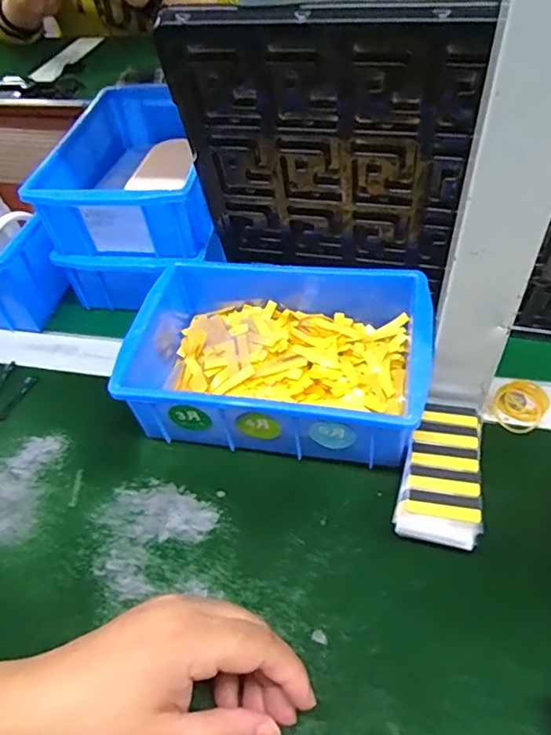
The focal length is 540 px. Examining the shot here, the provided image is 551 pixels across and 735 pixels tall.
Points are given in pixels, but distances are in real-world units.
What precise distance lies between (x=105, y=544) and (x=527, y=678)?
0.814ft

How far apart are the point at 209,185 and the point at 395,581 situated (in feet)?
0.921

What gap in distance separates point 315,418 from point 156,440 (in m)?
0.127

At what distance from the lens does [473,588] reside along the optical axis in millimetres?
302

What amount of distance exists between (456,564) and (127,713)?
19.0 centimetres

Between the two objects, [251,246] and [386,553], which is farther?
[251,246]

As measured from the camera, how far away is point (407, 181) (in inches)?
13.40

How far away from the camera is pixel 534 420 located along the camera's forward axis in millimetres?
375

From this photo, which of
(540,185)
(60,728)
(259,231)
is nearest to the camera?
(60,728)

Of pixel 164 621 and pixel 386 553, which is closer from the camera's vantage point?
pixel 164 621

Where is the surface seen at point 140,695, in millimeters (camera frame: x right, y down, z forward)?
(-55, 134, 222)

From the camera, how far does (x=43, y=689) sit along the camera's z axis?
22.9 cm

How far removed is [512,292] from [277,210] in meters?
0.170

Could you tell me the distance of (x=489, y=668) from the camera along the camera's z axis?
27.8 centimetres

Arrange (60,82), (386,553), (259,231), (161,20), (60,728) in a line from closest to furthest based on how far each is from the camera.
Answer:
1. (60,728)
2. (161,20)
3. (386,553)
4. (259,231)
5. (60,82)

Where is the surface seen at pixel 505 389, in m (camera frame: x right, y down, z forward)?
(0.165, 0.015, 0.390)

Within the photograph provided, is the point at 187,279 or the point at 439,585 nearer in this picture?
the point at 439,585

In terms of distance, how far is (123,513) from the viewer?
1.172ft

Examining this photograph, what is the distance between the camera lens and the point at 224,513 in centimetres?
35.1

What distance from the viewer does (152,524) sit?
0.349 m

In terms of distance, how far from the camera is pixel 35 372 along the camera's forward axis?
1.472 feet

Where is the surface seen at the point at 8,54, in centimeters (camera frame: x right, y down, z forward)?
(-52.3, -61.2, 106.4)

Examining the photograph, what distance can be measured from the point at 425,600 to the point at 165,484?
0.587 feet
